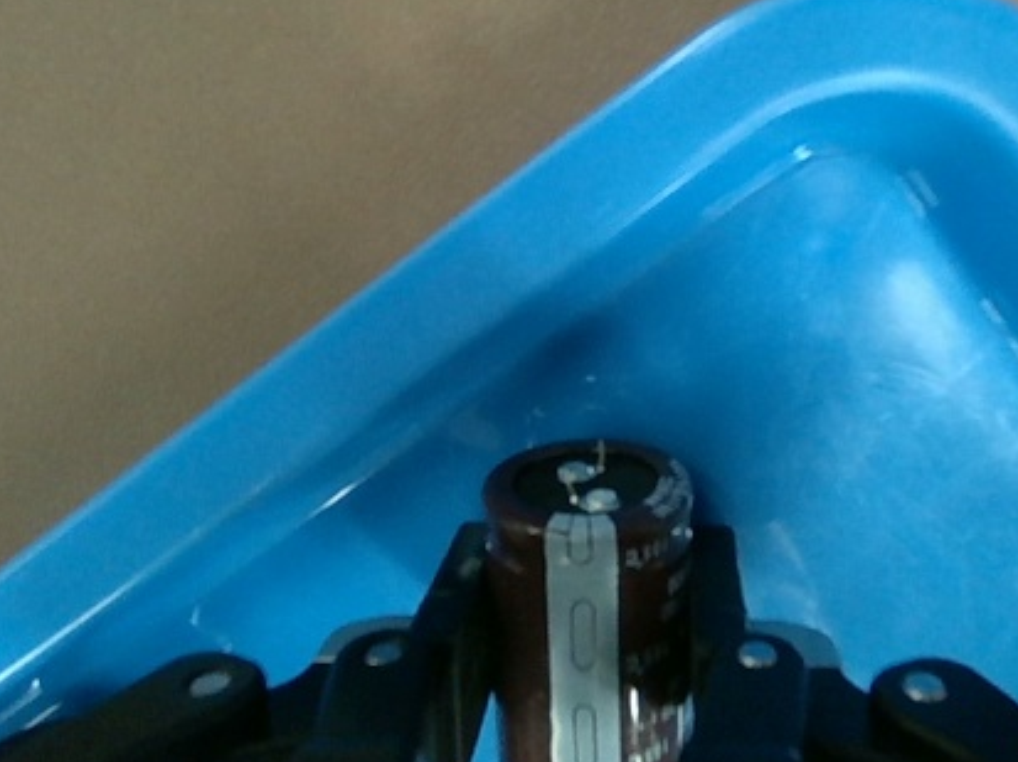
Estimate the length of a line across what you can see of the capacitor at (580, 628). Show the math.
Physical size: about 2.6 cm
Endpoints: (499, 628), (688, 628)
Size in the image = 688 - 499 = 189 px
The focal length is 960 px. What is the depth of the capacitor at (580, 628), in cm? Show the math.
Distance = focal length * physical size / size in the image = 960 * 2.6 / 189 = 13.2 cm
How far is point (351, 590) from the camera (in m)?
0.161
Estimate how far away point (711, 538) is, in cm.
15.3
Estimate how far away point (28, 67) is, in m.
0.148
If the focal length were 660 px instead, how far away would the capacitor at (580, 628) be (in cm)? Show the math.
Distance = focal length * physical size / size in the image = 660 * 2.6 / 189 = 9.1 cm
